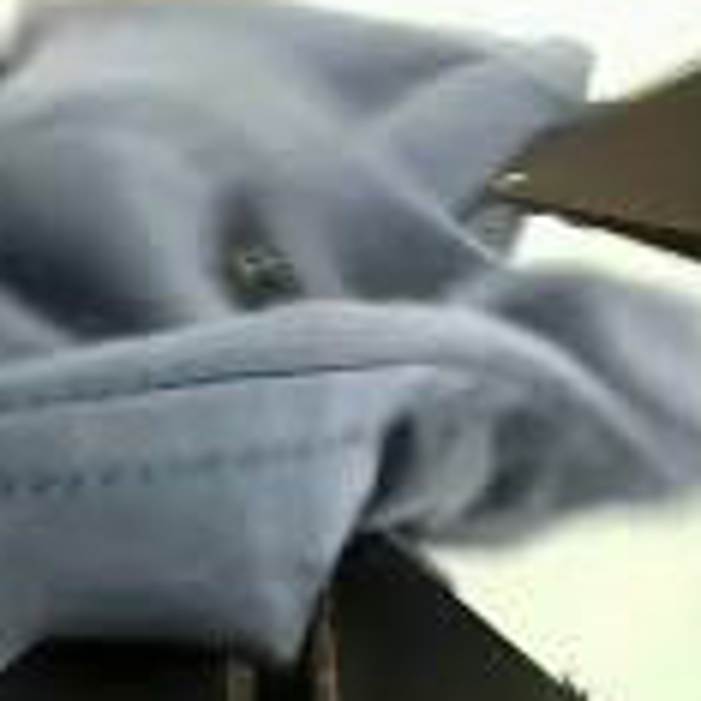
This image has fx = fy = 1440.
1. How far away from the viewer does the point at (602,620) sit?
~0.594 meters
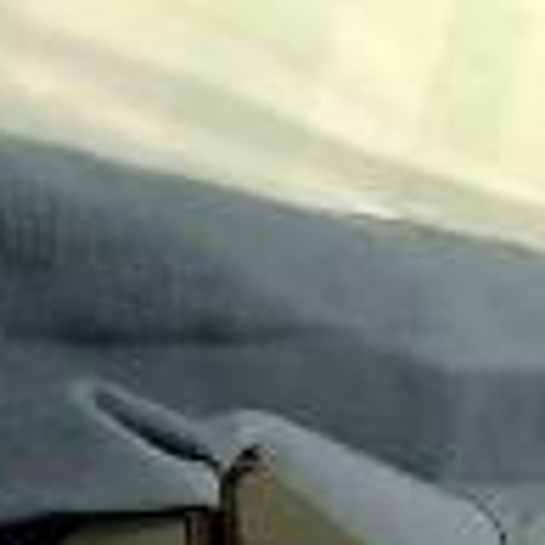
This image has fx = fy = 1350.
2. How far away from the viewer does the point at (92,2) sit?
~0.229 meters
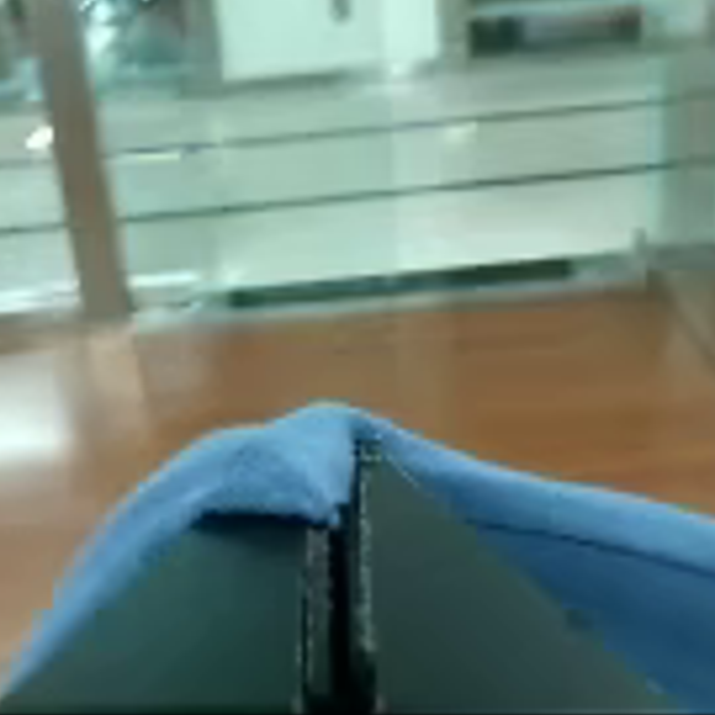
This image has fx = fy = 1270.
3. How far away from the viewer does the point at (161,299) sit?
~1.589 meters
